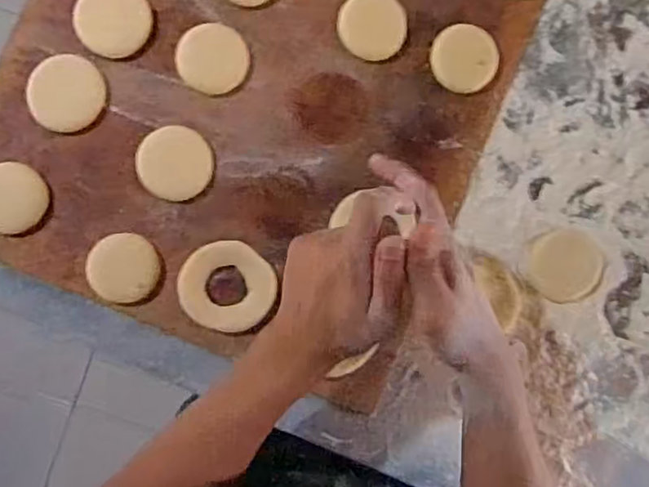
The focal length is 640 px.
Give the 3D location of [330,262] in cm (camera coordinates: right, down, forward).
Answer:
(0.4, 1.2, 41.7)

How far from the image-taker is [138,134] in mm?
579

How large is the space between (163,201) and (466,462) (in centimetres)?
33.3

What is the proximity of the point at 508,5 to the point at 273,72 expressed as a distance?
0.747ft

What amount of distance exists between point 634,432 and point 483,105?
32.8 cm

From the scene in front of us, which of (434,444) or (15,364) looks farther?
(15,364)

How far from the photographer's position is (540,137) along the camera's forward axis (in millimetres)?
602

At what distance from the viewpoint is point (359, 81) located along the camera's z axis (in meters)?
0.597

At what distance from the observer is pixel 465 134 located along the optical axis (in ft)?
1.956

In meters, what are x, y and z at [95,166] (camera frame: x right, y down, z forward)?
(-0.203, -0.069, 0.572)

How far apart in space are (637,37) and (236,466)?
52.8 cm

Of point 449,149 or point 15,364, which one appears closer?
point 449,149

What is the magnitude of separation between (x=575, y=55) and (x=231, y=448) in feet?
1.530

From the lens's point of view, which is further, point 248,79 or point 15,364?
point 15,364

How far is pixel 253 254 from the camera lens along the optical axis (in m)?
0.577

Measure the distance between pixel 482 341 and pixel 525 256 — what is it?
190 millimetres

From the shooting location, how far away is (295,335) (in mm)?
452

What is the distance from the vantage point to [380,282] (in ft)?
1.338

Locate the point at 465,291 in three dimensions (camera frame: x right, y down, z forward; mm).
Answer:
(93, 32, 425)

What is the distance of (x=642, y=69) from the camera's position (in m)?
0.609

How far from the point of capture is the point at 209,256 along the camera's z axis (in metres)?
0.574
